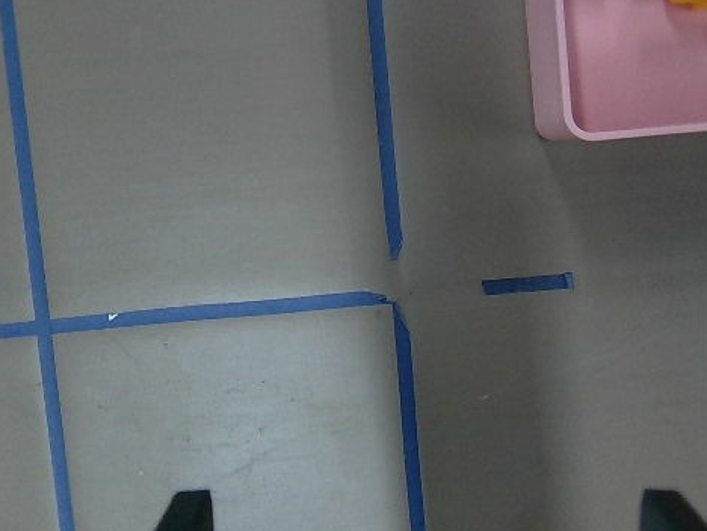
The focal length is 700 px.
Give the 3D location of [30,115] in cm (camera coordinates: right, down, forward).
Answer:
(-21.3, -9.9, 46.7)

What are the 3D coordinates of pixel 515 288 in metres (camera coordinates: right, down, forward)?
(0.109, 0.015, 0.468)

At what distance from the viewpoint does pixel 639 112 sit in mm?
453

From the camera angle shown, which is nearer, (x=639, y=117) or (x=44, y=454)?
(x=639, y=117)

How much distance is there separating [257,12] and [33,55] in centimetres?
15.0

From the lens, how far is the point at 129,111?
465 millimetres

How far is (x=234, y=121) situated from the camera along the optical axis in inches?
18.26

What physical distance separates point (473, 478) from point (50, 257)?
0.322m

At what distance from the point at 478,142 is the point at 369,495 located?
0.250 m

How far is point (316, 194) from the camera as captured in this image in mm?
466

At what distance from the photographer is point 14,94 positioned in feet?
1.531

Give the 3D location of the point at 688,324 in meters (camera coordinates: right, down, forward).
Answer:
(0.226, 0.040, 0.466)

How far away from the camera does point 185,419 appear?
1.582 feet

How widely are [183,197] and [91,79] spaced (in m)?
0.097

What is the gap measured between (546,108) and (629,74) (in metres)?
0.082

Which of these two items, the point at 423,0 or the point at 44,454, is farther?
the point at 44,454

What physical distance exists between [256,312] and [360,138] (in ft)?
0.445

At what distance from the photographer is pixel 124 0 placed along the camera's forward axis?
45.9 cm

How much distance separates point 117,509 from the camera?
0.489 metres

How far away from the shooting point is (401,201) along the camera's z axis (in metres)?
0.465
